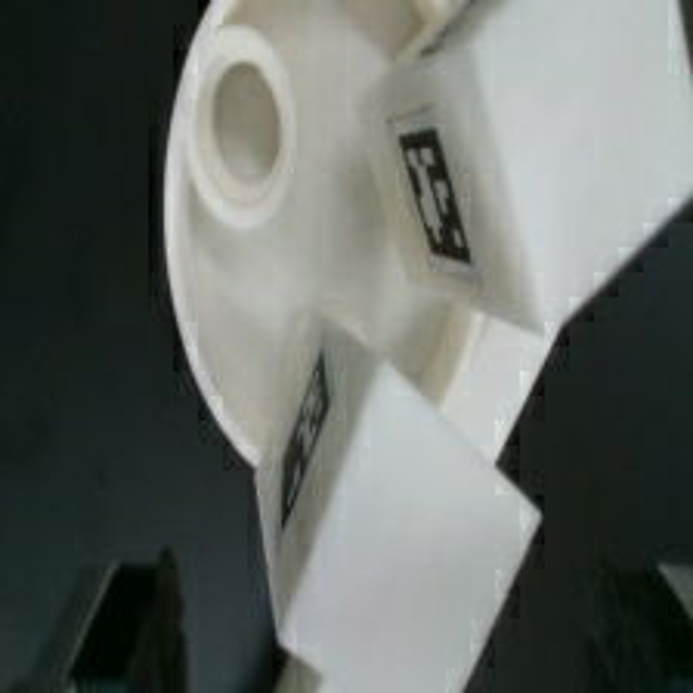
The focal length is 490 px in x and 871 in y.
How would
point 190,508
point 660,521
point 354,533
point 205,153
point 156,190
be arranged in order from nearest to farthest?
1. point 354,533
2. point 205,153
3. point 156,190
4. point 190,508
5. point 660,521

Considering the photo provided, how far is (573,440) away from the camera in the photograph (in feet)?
0.677

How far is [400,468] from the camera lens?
83mm

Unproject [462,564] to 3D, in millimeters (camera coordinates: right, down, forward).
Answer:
(20, 23, 88)

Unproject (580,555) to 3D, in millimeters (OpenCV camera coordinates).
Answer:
(101, 53, 216)

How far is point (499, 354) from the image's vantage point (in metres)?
0.163

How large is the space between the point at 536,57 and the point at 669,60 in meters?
0.026

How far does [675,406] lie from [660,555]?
0.041m

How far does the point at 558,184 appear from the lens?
0.089 meters

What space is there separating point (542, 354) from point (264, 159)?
101 millimetres

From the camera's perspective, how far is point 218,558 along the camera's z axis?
196 mm

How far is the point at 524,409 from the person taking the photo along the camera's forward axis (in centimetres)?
20.1

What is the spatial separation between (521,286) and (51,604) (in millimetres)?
189

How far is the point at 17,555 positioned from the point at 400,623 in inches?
6.60

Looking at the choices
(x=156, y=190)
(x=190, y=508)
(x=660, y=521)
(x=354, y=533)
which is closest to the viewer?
(x=354, y=533)

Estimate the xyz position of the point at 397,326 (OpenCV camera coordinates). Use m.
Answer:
(0.017, -0.003, 0.177)

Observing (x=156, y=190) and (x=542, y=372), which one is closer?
(x=156, y=190)

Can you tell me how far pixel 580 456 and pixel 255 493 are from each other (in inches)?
5.35

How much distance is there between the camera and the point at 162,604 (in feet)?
0.254

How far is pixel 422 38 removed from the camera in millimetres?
130

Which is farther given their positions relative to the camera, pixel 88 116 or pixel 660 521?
pixel 660 521

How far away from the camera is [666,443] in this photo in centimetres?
21.3

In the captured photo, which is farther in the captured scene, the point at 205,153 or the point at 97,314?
the point at 97,314
